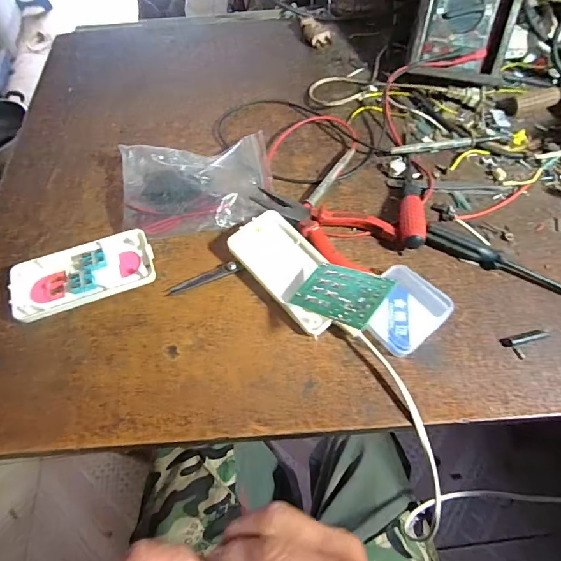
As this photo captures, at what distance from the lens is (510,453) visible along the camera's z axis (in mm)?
1048

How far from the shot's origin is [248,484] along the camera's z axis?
2.101ft

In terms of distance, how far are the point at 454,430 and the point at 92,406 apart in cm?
99.4

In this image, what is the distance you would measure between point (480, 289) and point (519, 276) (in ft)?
0.142

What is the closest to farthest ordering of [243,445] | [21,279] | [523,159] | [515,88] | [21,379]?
[21,379] < [21,279] < [523,159] < [515,88] < [243,445]

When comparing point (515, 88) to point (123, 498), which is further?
point (123, 498)

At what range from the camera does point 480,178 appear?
44.6cm

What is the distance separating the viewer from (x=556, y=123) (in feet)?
1.603

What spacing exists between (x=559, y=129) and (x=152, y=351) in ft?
1.729

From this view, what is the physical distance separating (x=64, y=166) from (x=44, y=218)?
7.6 centimetres

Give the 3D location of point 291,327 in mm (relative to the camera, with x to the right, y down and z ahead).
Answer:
(9, 43, 363)

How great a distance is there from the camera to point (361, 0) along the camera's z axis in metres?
0.594

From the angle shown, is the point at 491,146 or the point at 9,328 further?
the point at 491,146

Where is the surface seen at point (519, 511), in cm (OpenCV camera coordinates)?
(62.1, 60.2, 105.6)

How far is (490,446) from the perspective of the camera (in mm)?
1055

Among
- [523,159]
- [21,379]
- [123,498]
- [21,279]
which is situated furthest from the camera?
[123,498]

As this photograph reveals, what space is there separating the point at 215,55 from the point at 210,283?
36.9 centimetres

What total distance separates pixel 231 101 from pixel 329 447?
56.1 cm

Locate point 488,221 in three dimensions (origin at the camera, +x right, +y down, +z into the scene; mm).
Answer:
(216, -61, 419)

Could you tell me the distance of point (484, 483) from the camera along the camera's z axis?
1.022m

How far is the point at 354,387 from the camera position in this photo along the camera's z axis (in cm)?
33.6

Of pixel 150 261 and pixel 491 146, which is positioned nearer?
pixel 150 261

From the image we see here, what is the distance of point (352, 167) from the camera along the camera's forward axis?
0.459m
